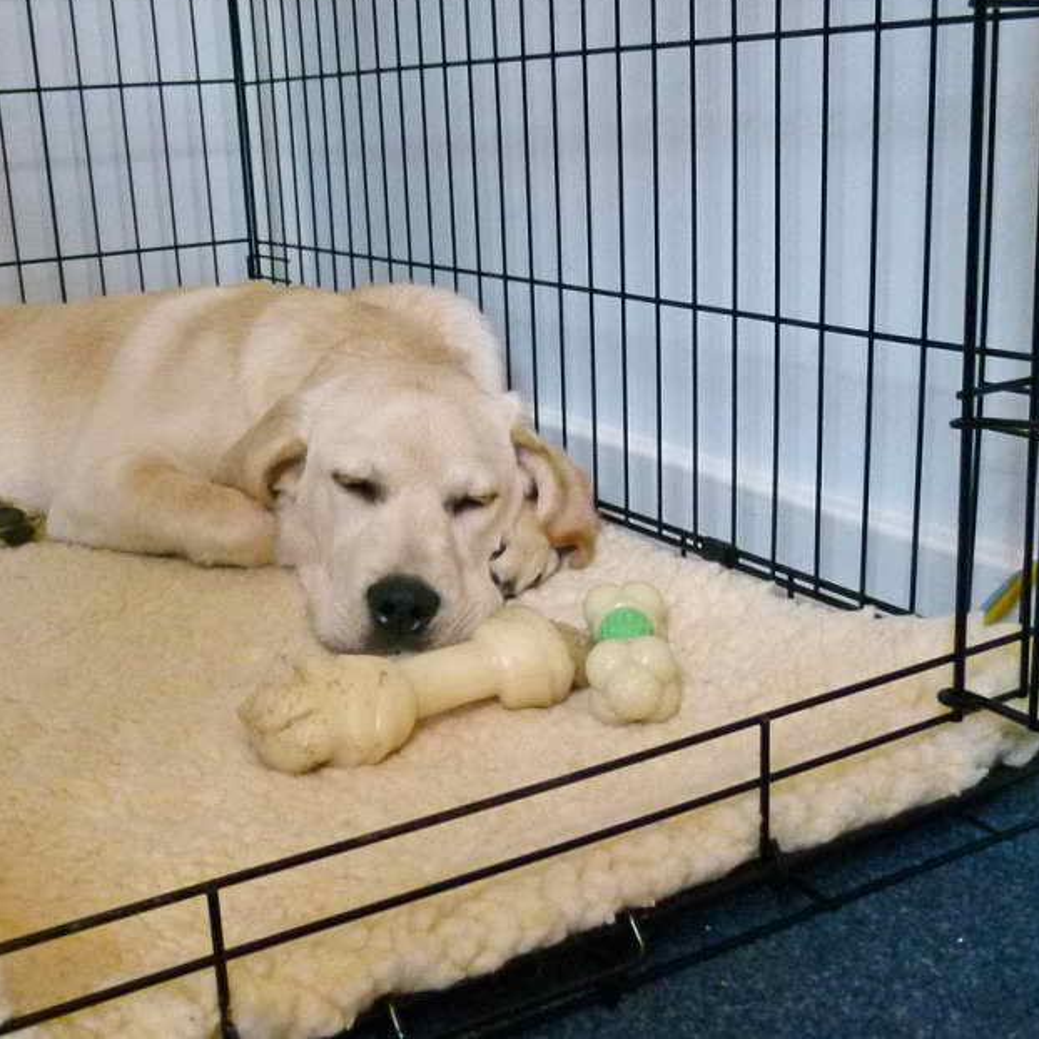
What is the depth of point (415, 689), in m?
0.589
